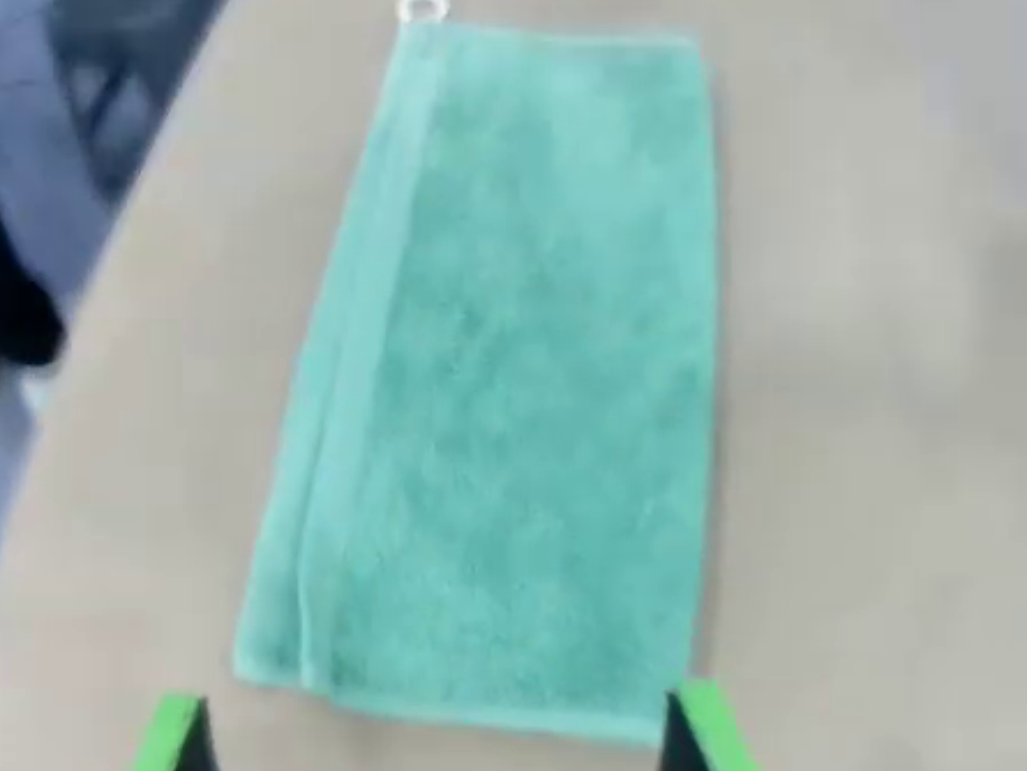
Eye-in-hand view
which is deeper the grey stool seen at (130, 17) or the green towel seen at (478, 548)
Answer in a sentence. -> Comparing the green towel seen at (478, 548) and the grey stool seen at (130, 17), the more distant object is the grey stool.
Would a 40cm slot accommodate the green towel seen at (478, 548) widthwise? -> yes
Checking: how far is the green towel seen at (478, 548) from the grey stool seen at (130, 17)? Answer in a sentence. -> As the crow flies, the green towel seen at (478, 548) to the grey stool seen at (130, 17) is 113.5cm.
